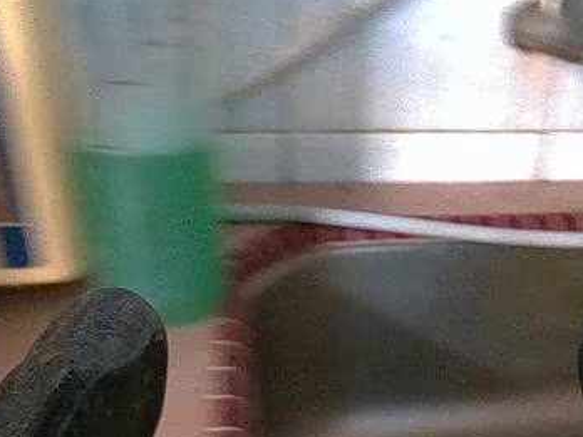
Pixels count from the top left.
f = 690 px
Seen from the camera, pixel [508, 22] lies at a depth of 44.8 centimeters.
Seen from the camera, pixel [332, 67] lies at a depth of 45.1 centimeters.
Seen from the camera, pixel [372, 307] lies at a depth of 41.7 centimeters.
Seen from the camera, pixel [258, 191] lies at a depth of 46.2 centimeters.
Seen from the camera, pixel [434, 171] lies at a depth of 48.4 centimeters.
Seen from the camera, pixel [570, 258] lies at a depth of 41.8 centimeters.
